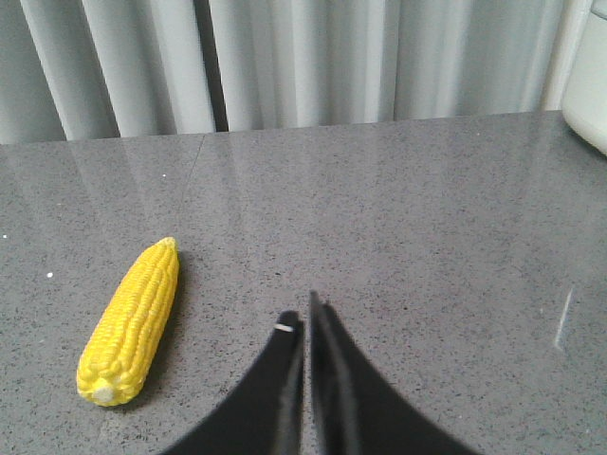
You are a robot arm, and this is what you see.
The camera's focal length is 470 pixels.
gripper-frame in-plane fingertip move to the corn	13.1 cm to the left / 13.4 cm down
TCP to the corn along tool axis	17.5 cm
